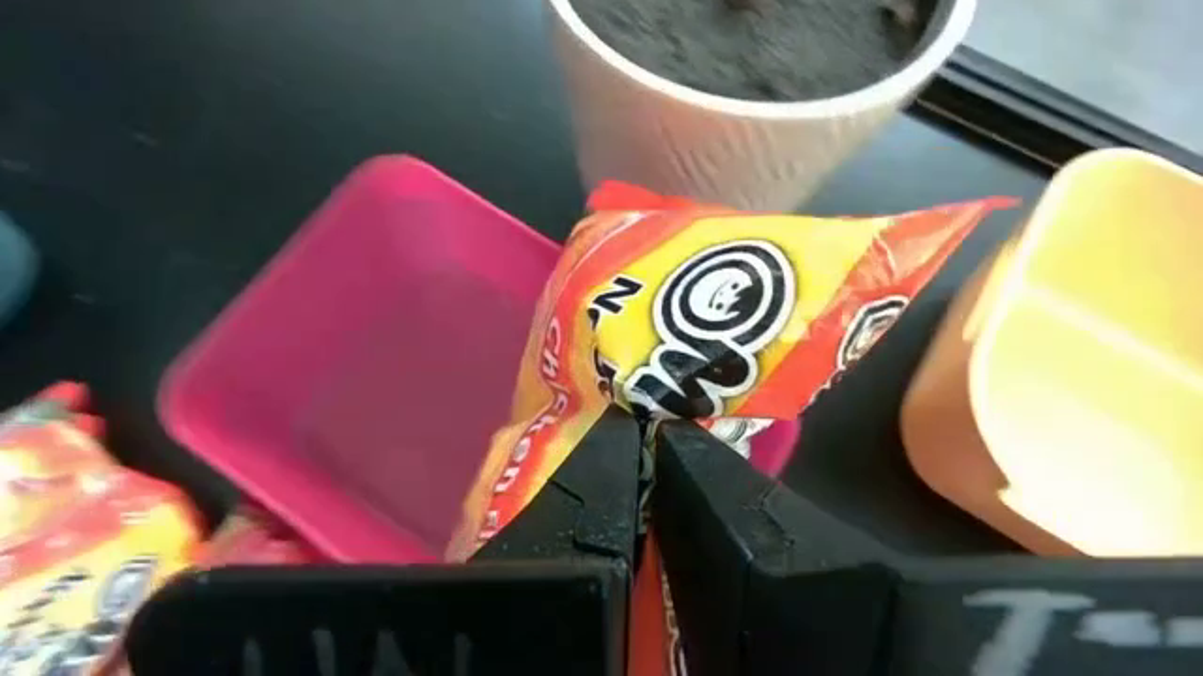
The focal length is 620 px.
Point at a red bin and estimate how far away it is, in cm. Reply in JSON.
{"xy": [322, 357], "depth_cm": 26.7}
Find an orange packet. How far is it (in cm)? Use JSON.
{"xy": [724, 348], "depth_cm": 10.4}
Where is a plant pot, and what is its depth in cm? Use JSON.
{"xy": [754, 85], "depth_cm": 19.1}
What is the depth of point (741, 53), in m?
0.20
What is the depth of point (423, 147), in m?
0.32
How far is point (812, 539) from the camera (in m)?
0.06
